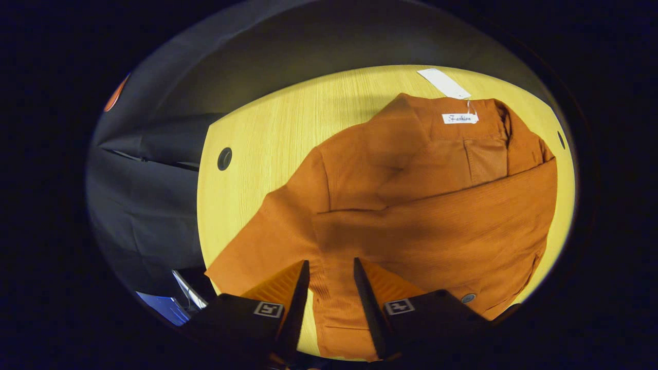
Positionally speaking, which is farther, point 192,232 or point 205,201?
point 192,232

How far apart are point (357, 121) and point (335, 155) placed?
2.57 inches

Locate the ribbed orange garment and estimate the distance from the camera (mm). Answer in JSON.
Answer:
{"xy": [412, 205], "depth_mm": 155}

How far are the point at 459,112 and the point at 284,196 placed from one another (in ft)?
0.886

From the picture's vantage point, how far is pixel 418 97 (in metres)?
0.167

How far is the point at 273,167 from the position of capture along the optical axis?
24.2cm

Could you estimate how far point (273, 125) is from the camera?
25.5 centimetres

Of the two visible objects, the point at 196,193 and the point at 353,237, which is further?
the point at 196,193

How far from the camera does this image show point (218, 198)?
288 millimetres

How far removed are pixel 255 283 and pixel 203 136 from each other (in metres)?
0.490

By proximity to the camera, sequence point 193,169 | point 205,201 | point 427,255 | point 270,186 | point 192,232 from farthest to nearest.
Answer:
point 192,232 > point 193,169 > point 205,201 > point 270,186 > point 427,255

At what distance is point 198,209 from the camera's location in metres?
0.324

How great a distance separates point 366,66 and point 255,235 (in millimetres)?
367

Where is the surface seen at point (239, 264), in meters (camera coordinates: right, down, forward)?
(-0.170, 0.161, 0.247)

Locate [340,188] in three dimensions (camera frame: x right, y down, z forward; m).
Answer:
(0.012, -0.001, 0.193)

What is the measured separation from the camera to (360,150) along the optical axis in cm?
18.8

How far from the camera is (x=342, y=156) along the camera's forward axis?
0.642 ft

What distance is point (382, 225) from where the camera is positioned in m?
0.162
